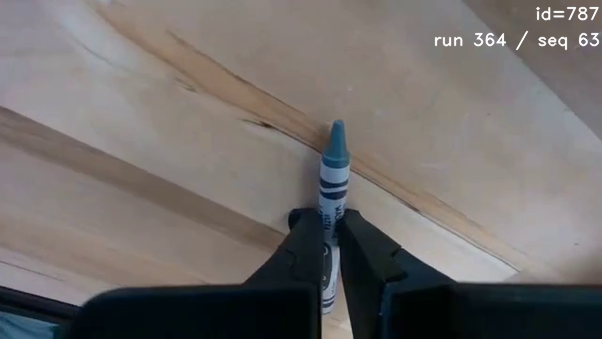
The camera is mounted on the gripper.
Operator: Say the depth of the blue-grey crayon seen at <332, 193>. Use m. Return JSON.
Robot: {"estimate_m": 0.091}
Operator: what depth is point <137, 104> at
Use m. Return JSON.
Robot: {"estimate_m": 0.080}
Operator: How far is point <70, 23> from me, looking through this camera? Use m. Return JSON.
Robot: {"estimate_m": 0.068}
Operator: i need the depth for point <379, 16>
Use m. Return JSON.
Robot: {"estimate_m": 0.069}
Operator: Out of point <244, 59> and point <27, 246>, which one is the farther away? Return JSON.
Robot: {"estimate": "point <27, 246>"}
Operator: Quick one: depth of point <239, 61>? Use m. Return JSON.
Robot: {"estimate_m": 0.074}
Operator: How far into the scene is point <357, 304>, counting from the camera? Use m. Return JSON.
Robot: {"estimate_m": 0.078}
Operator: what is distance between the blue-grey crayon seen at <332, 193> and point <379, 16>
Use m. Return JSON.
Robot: {"estimate_m": 0.048}
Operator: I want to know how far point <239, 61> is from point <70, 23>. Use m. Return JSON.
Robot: {"estimate_m": 0.038}
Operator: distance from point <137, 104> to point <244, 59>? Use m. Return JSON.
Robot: {"estimate_m": 0.032}
